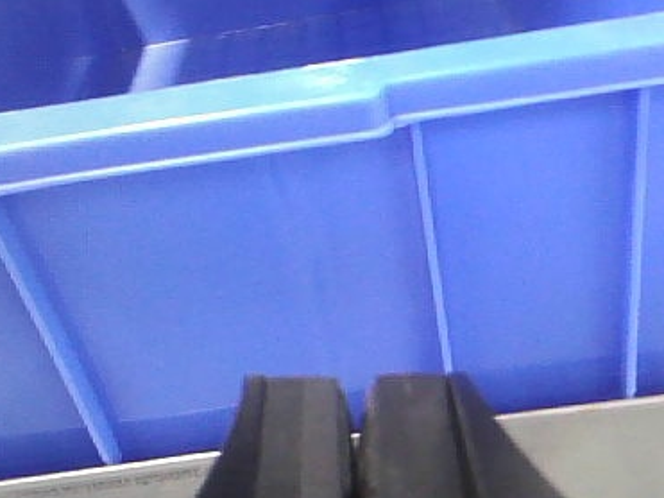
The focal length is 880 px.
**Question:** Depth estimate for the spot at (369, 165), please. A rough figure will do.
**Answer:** Roughly 11 in.

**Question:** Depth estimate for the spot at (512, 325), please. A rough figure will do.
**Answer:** Roughly 12 in.

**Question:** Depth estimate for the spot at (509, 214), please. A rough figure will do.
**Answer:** Roughly 11 in.

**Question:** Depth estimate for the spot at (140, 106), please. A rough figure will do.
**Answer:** Roughly 10 in.

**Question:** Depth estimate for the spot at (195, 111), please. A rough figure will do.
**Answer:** Roughly 10 in.

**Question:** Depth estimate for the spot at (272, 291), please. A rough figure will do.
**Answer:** Roughly 12 in.

